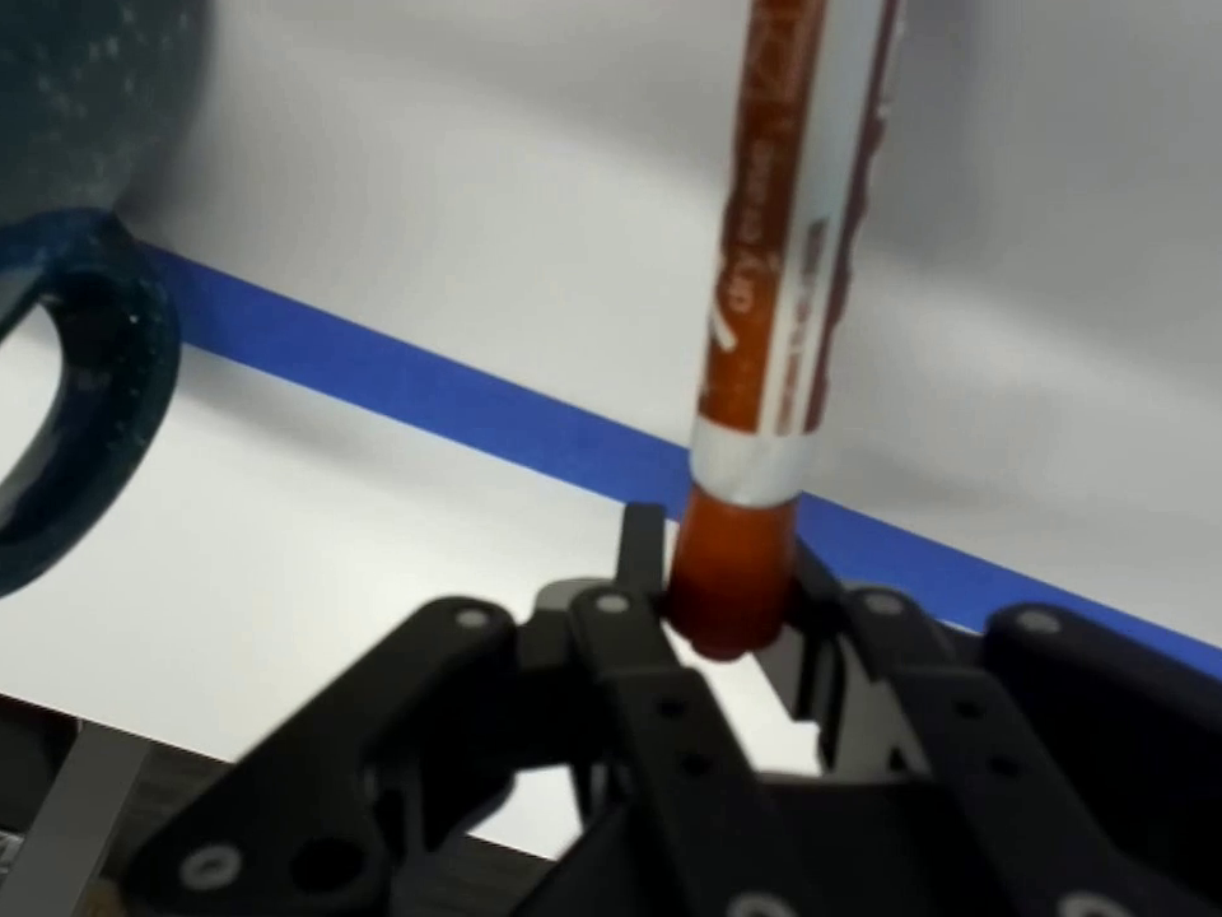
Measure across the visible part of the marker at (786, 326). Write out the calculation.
Actual size ≈ 1.7 cm
Edges: (710, 315), (834, 334)
Apparent size = sqrt((834 - 710)^2 + (334 - 315)^2) = 125 px
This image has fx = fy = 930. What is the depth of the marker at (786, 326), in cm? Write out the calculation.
Depth = focal length * actual size / apparent size = 930 * 1.7 / 125 = 12.6 cm
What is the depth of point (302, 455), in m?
0.213
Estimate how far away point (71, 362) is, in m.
0.153
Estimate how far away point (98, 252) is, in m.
0.142
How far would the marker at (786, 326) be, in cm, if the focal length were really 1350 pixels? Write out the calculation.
Depth = focal length * actual size / apparent size = 1350 * 1.7 / 125 = 18.4 cm
